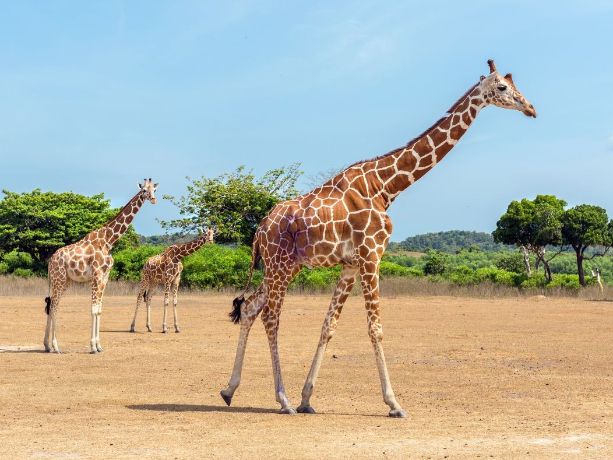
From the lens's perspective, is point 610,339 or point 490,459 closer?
point 490,459

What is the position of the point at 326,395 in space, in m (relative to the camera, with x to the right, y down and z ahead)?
(0.27, 2.30, 10.70)

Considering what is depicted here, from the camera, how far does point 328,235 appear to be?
9.38m

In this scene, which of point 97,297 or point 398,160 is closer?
point 398,160

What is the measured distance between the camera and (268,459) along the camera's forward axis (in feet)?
22.3

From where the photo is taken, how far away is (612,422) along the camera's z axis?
859 cm

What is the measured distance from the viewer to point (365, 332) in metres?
19.9

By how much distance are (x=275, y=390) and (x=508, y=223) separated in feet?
122

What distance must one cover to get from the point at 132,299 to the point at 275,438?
1002 inches

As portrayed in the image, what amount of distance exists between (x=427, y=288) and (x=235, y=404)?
1094 inches

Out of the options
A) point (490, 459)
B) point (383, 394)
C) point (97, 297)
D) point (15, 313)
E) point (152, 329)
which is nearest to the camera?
point (490, 459)

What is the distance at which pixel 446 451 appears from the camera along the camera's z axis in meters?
7.09

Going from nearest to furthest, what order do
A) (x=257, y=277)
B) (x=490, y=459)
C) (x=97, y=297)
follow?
(x=490, y=459) < (x=97, y=297) < (x=257, y=277)

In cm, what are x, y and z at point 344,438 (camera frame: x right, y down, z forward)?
(38, 209, 773)

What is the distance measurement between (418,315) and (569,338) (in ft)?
25.9

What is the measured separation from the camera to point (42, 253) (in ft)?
154

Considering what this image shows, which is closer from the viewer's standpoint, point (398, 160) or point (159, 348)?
point (398, 160)

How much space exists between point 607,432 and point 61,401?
6.76 m

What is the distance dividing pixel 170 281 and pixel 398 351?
801 cm

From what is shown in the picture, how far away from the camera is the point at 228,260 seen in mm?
37795

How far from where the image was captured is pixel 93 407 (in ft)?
32.2

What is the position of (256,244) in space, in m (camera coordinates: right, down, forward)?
(-0.67, 0.20, 10.38)

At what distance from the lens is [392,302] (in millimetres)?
32173
